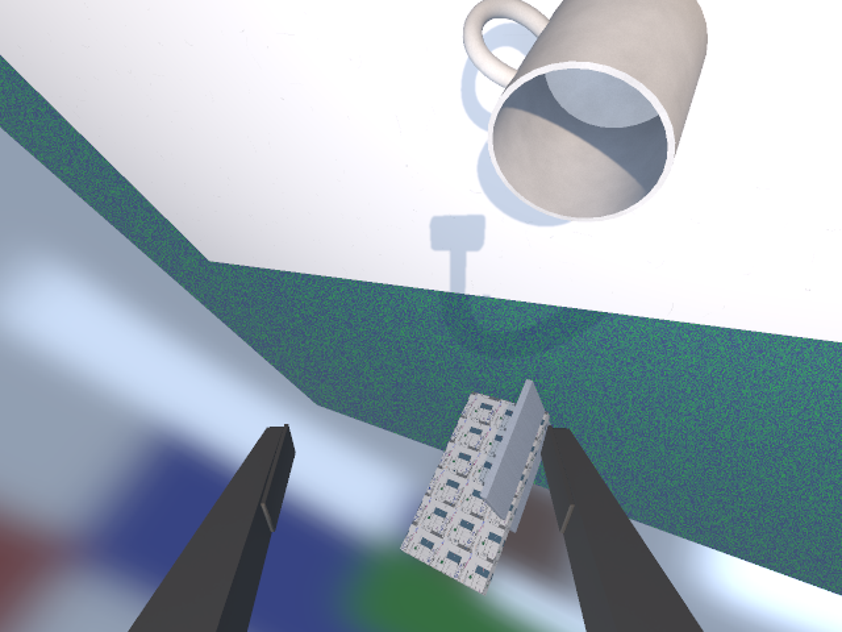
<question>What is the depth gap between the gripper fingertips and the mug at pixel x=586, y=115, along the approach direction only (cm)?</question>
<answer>23 cm</answer>
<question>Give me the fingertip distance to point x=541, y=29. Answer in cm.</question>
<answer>23 cm</answer>
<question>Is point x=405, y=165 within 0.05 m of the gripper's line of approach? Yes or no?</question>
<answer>yes</answer>
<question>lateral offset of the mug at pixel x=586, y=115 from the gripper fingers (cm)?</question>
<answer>right: 11 cm</answer>
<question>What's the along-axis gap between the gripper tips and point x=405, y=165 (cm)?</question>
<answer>33 cm</answer>
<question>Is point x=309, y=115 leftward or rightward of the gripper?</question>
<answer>left</answer>
